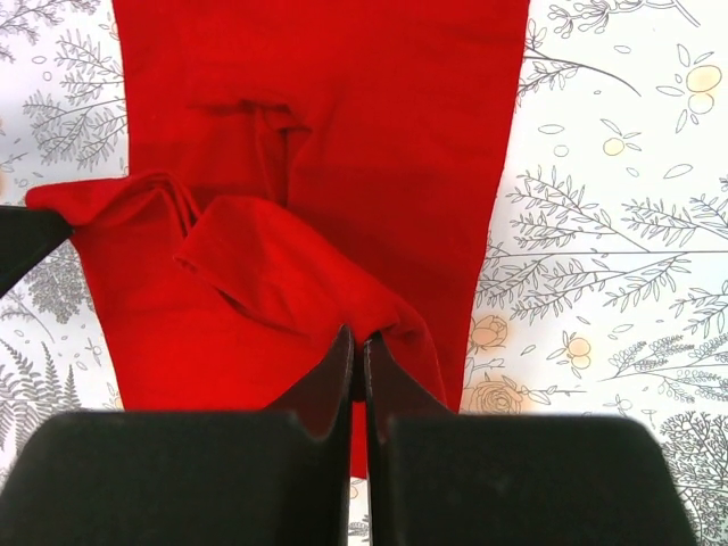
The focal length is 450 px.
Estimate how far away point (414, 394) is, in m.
0.088
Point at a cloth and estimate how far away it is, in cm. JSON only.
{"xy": [316, 150], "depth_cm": 22.6}
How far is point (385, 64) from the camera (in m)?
0.215
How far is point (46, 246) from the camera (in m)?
0.196
